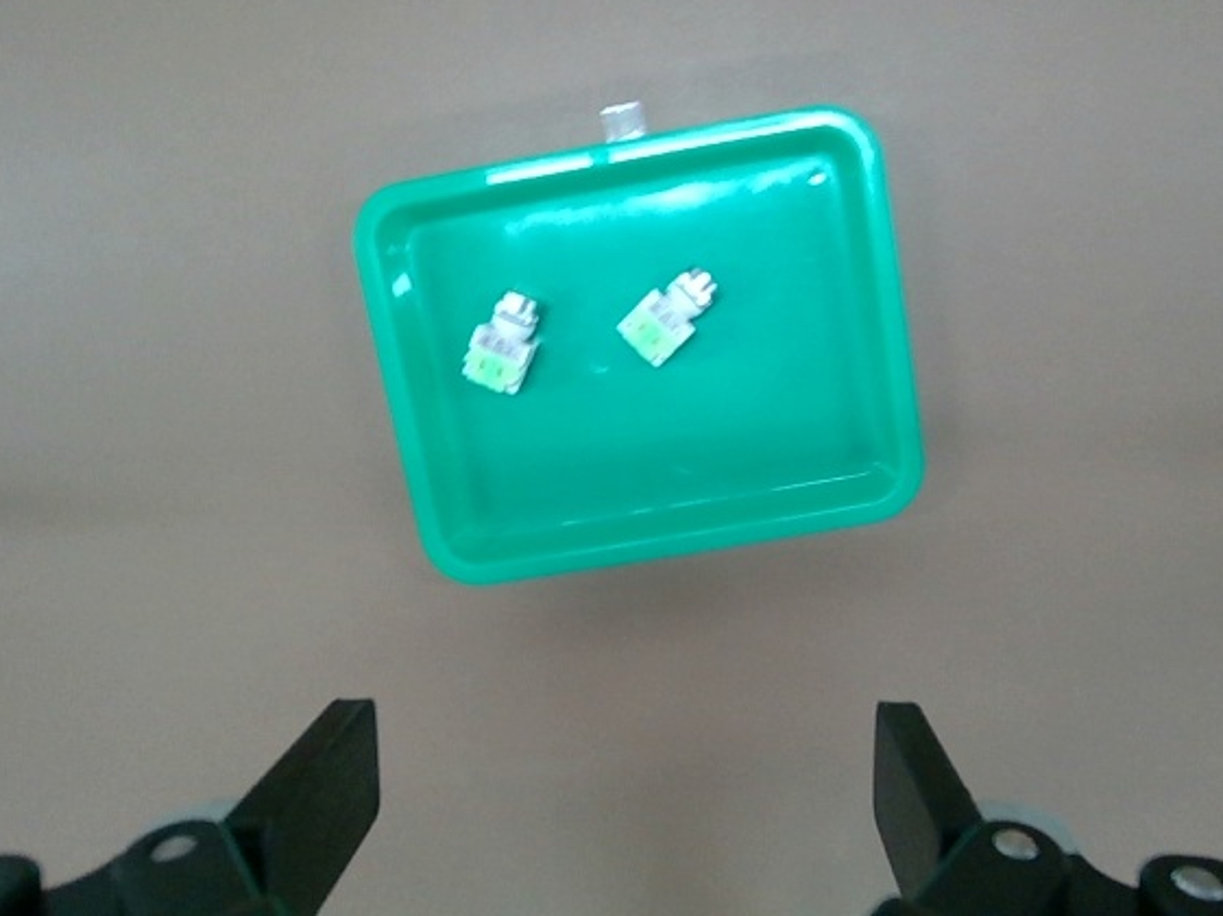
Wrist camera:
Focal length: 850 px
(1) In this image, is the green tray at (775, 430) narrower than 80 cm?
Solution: Yes.
